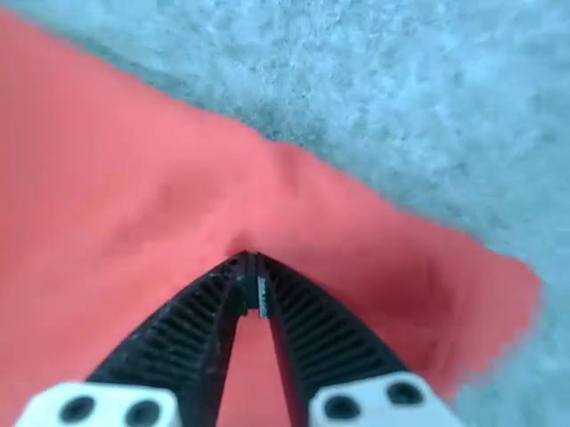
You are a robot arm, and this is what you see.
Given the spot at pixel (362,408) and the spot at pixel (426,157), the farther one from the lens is the spot at pixel (426,157).
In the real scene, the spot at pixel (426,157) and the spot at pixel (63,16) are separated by 11 centimetres, point to point.
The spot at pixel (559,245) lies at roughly 13 centimetres from the camera.
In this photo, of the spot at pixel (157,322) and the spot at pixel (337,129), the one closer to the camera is the spot at pixel (157,322).
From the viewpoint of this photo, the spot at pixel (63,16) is 11 centimetres away.
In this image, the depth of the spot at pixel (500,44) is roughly 11 centimetres.
